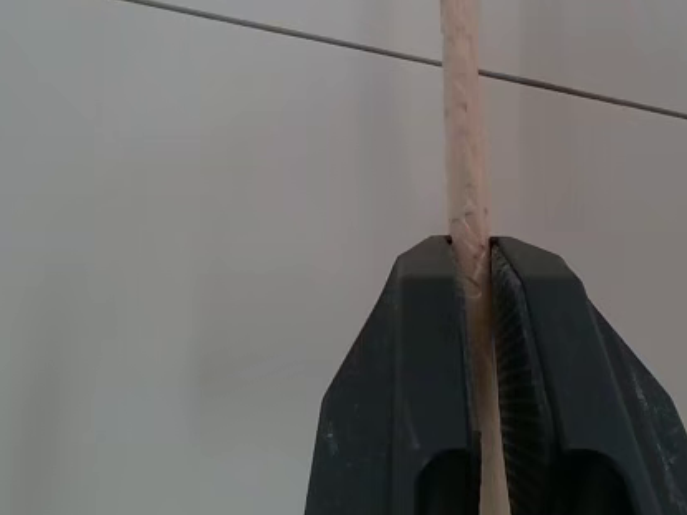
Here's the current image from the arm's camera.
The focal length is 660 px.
So how far is the point at (x=163, y=361) from the point at (x=73, y=260)? [inches] Return JSON. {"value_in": 1.0}
Estimate depth: the point at (x=163, y=361). [inches] Return JSON. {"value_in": 4.8}
How far back from the lens is the point at (x=270, y=237)? [inches] Return JSON. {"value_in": 4.9}
What depth would a depth sensor at the camera report for the point at (x=255, y=313)? [inches] Return JSON. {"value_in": 4.8}
Can you estimate how far the point at (x=270, y=237) is from the point at (x=328, y=75)? [inches] Return JSON. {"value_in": 1.4}
